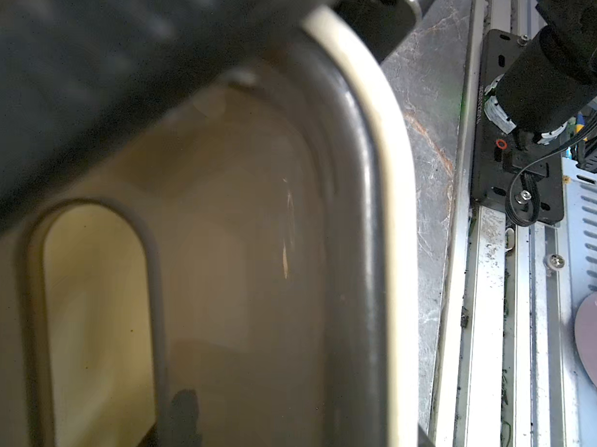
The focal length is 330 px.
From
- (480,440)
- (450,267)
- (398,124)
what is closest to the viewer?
(398,124)

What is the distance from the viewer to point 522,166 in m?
0.276

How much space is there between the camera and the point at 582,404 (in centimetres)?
22.1

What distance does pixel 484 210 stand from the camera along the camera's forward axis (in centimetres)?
27.2

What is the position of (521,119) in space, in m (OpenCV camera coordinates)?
(0.181, -0.079, 0.275)

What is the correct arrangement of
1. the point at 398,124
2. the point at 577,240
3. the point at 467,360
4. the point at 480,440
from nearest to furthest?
the point at 398,124
the point at 480,440
the point at 467,360
the point at 577,240

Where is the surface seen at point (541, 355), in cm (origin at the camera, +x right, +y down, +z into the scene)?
(16.8, 8.6, 23.2)

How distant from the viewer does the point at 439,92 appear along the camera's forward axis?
0.321 metres

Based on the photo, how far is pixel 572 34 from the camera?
0.666 feet

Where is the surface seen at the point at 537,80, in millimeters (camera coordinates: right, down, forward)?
(177, -99, 251)

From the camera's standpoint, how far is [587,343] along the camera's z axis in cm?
22.7

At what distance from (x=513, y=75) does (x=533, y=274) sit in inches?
5.80

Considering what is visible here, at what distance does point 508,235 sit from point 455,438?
0.152m

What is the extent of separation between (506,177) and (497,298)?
3.77 inches

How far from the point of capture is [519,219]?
0.264 m

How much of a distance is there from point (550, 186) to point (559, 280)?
0.238 feet

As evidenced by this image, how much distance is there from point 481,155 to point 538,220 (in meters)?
0.065

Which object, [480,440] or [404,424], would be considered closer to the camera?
[404,424]

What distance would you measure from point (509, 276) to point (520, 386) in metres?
0.074

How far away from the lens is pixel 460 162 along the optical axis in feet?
0.950

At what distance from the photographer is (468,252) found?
260mm

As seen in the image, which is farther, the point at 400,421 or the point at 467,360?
the point at 467,360
